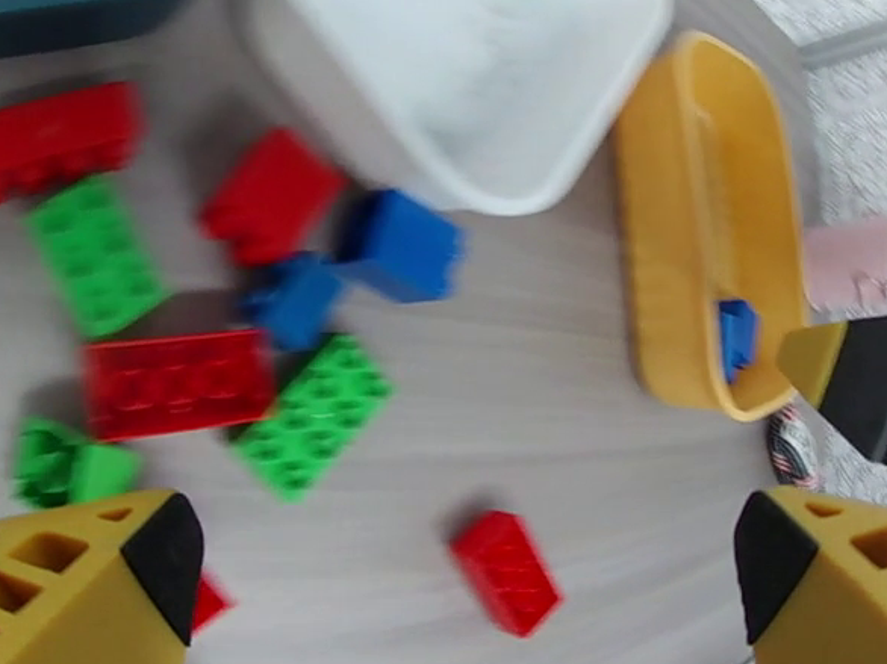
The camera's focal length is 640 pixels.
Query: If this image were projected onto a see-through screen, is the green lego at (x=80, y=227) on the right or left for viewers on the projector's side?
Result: Left.
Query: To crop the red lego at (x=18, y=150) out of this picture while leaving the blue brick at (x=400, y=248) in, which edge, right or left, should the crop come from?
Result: Left.
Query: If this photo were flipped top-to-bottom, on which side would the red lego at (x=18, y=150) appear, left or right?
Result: Left.
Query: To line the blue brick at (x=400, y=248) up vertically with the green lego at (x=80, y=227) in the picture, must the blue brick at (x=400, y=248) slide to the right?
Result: No.
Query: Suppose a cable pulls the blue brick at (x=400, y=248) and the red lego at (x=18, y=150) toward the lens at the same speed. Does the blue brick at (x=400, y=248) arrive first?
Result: No.
